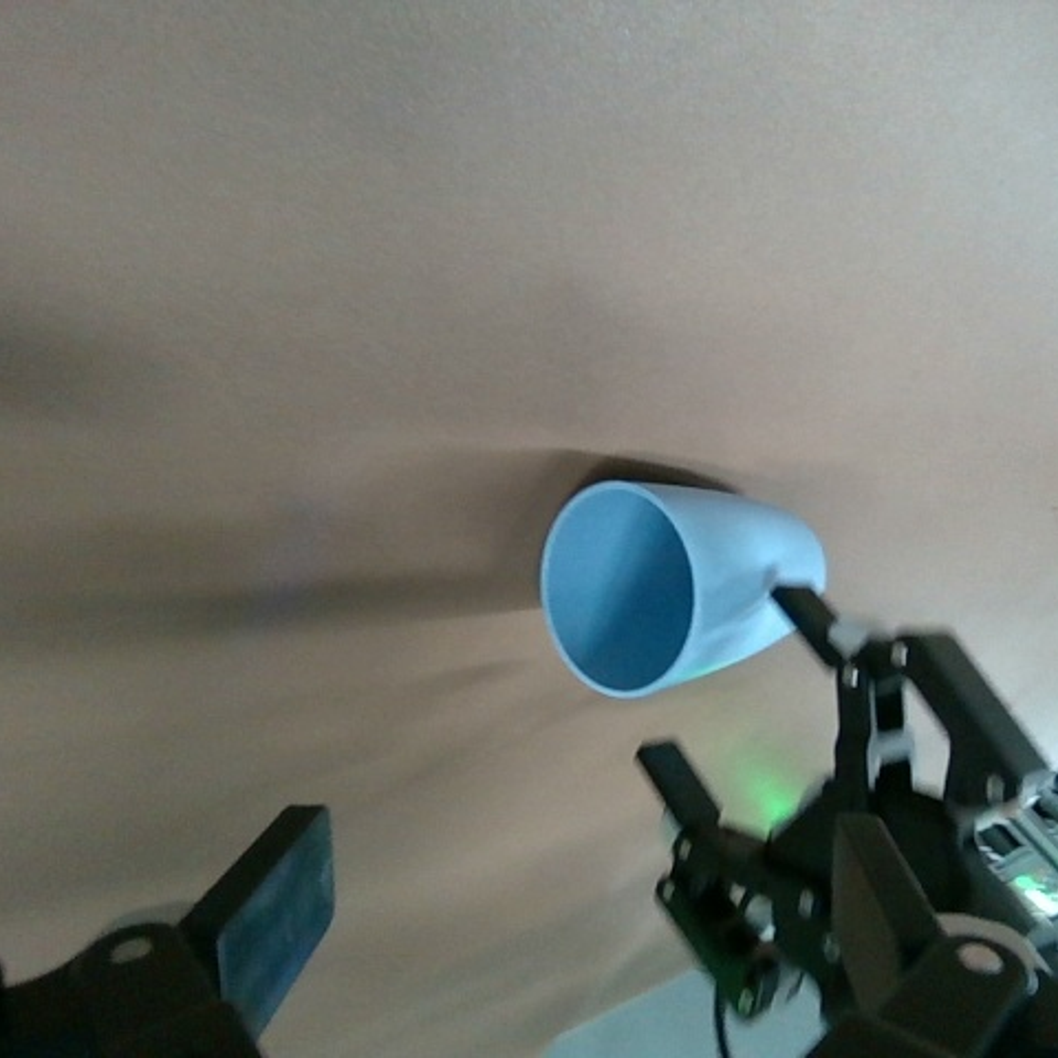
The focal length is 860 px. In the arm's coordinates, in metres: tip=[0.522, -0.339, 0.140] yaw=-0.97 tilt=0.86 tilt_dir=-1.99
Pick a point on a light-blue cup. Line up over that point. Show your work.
Light-blue cup: pixel (662, 574)
Going straight down, the gripper lands at: (338, 448)
Error right in the image ≈ 0.108 m
Error up in the image ≈ -0.110 m
Image right, in the arm's axes = (cos(yaw), sin(yaw)) = (cos(-0.97), sin(-0.97)) = (0.565, -0.825)
Image up, in the arm's axes = (-sin(yaw), cos(yaw)) = (0.825, 0.565)
Move = error right × image right + error up × image up = 0.108 × (0.565, -0.825) + (-0.110) × (0.825, 0.565) = (-0.030, -0.151) m
New position = tip + move = (0.522, -0.339) + (-0.030, -0.151) = (0.492, -0.490) m
Distance to move = √((-0.030)² + (-0.151)²) = 0.154 m
Lined up before moving (within 0.02 m)? 0.154 ≥ 0.02, so no
